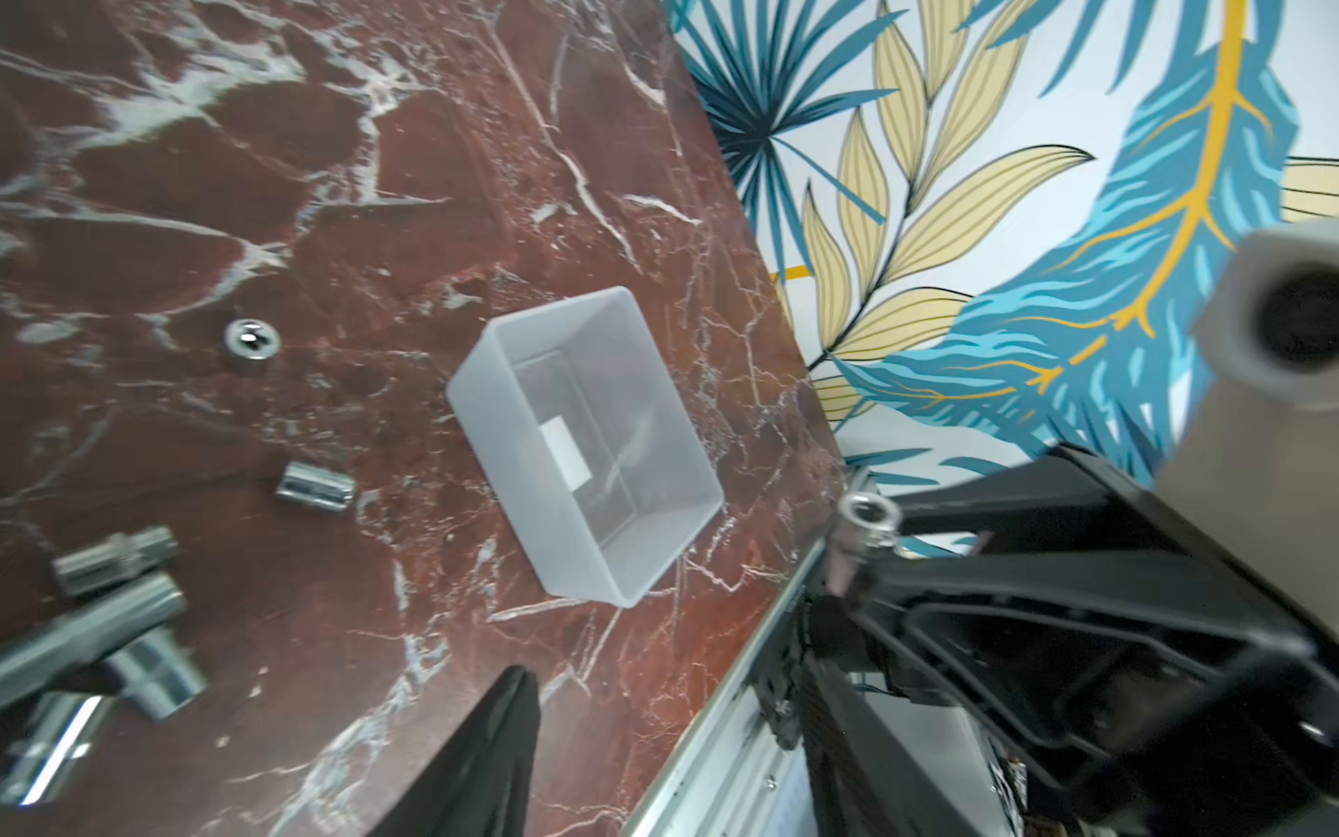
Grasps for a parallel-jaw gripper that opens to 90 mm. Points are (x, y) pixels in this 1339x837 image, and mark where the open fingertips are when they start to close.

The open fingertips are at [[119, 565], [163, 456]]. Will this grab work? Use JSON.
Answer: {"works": false, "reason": "misses"}

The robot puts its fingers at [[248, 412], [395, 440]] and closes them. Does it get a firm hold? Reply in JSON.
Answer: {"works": false, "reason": "misses"}

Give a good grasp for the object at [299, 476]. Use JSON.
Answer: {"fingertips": [[298, 538], [326, 451]]}

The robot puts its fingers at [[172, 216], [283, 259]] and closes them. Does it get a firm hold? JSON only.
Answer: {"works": false, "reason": "misses"}

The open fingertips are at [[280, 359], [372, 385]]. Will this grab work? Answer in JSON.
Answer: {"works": false, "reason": "finger_hits_object"}

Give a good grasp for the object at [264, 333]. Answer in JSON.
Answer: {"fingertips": [[188, 337], [300, 370]]}

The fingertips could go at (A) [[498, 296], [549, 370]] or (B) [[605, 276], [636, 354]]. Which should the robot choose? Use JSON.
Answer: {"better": "A", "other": "slips"}

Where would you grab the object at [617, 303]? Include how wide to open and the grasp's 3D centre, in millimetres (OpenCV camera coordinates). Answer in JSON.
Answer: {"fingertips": [[524, 282], [561, 375]], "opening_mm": 55, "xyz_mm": [-72, -49, 275]}

